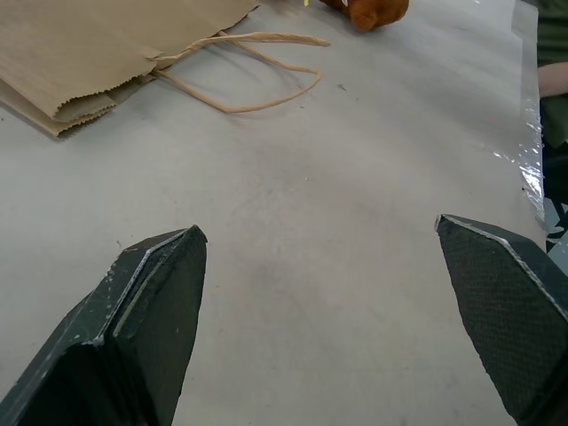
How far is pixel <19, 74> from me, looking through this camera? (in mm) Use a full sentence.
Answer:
From where the picture was taken, pixel <19, 74> is about 172 millimeters away.
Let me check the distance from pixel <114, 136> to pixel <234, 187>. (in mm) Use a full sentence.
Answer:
The direct distance between pixel <114, 136> and pixel <234, 187> works out to 68 millimeters.
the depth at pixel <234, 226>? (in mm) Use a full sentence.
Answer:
In camera coordinates, pixel <234, 226> has a depth of 173 millimeters.
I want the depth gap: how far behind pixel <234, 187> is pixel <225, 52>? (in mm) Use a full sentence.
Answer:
The difference in camera distance, pixel <225, 52> minus pixel <234, 187>, is 78 millimeters.
